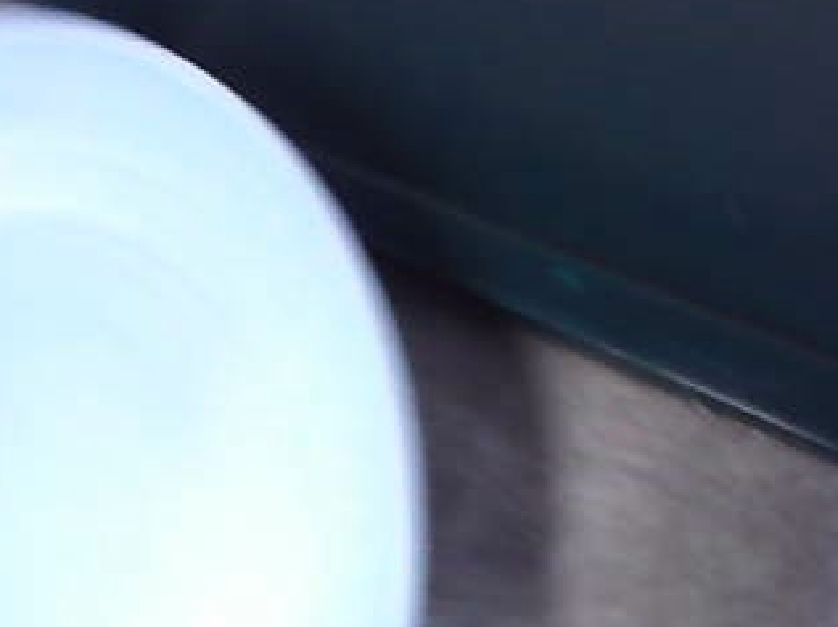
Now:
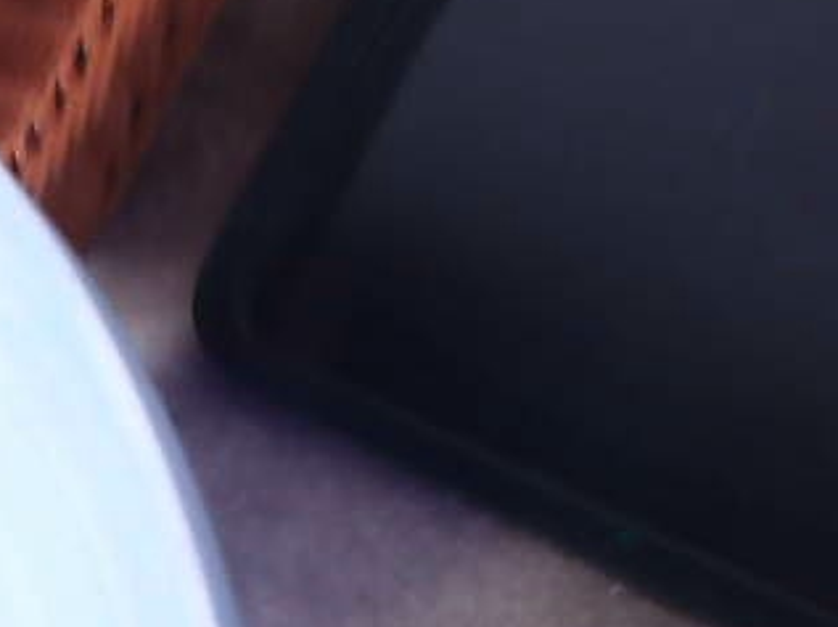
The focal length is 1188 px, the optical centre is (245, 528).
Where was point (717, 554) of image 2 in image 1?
[696, 295]
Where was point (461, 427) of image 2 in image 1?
[357, 149]
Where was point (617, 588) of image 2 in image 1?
[559, 353]
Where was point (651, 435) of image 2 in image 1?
[609, 136]
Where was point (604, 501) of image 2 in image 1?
[543, 234]
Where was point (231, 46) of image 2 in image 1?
out of view
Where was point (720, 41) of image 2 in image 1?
out of view
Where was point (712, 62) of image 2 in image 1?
out of view
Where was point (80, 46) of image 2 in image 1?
out of view
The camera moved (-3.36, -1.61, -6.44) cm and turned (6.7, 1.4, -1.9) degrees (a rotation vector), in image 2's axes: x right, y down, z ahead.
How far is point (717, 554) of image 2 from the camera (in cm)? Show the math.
In image 1: (696, 295)
Lens distortion: small
Without the rotation = (696, 295) rotated by (-6.7, -1.4, 1.9) degrees = (662, 452)
Shift in y = 452 - 554 = -102 px
Pixels from centre = 452 - 528 = -76 px
Depth = (focal length * move down - pixels from centre * move ahead) / shift = (1188 * (-1.61) - (-76) * (-6.44)) / (-102) = (-1912.68 - 489.44) / (-102) = -2402.12 / (-102) = 23.6 cm
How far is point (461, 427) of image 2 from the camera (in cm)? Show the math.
In image 1: (357, 149)
Lens distortion: small
Without the rotation = (357, 149) rotated by (-6.7, -1.4, 1.9) degrees = (335, 301)
Shift in x = 335 - 461 = -126 px
Pixels from centre = 335 - 245 = 90 px
Depth = (focal length * move right - pixels from centre * move ahead) / shift = (1188 * (-3.36) - 90 * (-6.44)) / (-126) = (-3991.68 - (-579.6)) / (-126) = -3412.08 / (-126) = 27.1 cm
